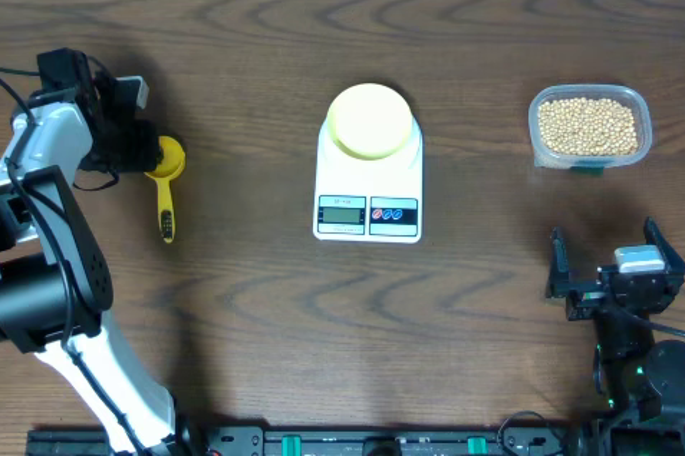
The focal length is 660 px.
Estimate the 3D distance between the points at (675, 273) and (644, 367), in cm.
14.5
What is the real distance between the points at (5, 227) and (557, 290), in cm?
54.6
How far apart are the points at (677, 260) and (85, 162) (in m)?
0.729
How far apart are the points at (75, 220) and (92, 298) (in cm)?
6.5
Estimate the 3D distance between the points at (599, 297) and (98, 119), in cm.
57.6
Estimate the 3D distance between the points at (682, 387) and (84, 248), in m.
0.527
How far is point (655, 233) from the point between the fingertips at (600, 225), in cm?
5.7
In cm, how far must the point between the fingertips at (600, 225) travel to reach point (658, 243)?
6.4
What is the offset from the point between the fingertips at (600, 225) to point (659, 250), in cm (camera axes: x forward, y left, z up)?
-4.5, -4.5, -2.4
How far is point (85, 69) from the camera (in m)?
0.800
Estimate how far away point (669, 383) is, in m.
0.580
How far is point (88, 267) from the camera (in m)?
0.523
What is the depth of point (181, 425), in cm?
71.4
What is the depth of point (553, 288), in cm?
70.1
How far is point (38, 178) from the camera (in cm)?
51.8
